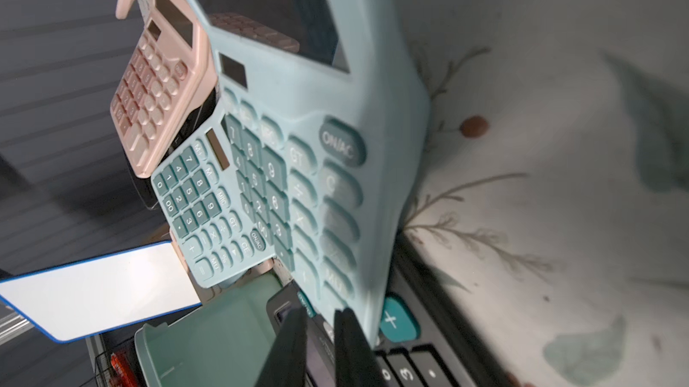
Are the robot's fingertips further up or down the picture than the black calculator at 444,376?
up
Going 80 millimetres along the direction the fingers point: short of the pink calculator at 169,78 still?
yes
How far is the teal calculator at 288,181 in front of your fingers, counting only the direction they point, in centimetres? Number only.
4.2
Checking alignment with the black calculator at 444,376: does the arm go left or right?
right
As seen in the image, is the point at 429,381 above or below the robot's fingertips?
below
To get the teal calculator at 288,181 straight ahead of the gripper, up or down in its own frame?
up
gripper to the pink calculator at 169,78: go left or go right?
left
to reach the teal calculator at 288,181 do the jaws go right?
no
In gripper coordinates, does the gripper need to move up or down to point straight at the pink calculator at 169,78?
up
